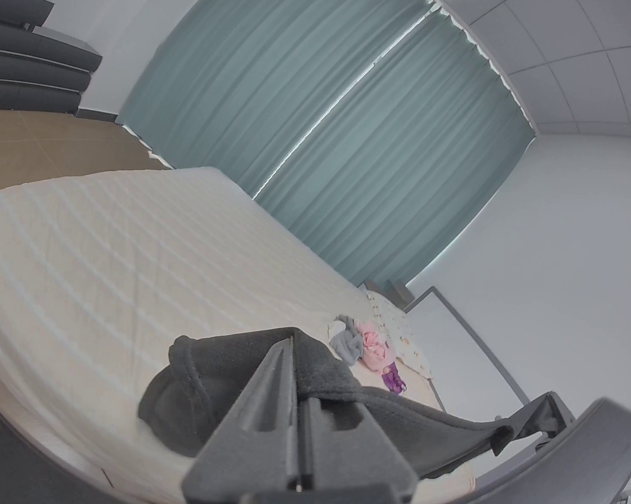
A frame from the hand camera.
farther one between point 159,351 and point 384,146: Point 384,146.
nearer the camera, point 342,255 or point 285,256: Point 285,256.
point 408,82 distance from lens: 1.45 metres.
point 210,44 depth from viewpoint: 1.25 metres.
